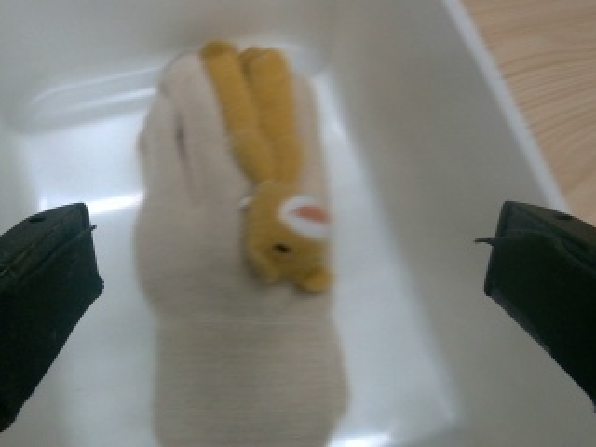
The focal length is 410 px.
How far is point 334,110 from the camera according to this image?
9.82 inches

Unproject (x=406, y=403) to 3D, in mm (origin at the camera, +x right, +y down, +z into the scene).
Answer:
(54, 91, 208)

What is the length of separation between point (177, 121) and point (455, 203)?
0.151 metres

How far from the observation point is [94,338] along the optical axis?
0.610ft

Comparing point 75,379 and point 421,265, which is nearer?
point 75,379

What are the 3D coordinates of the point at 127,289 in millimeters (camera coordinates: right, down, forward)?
(-85, 33, 195)

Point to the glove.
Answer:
(231, 308)

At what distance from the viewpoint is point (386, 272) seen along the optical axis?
227mm

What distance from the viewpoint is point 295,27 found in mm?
259

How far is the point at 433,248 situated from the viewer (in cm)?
23.0

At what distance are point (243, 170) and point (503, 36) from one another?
222mm

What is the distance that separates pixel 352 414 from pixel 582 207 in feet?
0.622

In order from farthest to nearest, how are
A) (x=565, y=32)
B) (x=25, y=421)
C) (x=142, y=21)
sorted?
(x=565, y=32)
(x=142, y=21)
(x=25, y=421)

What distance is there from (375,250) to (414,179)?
48 millimetres

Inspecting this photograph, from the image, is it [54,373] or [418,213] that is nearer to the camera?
[54,373]

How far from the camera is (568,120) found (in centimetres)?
28.1

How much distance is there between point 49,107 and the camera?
0.212m

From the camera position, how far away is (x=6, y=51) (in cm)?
19.4
